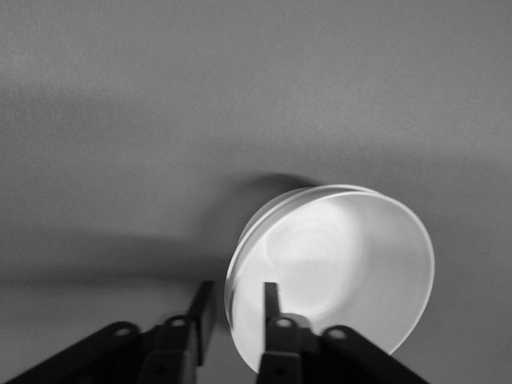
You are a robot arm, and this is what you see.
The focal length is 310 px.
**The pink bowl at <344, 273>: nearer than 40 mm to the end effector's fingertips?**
Nope.

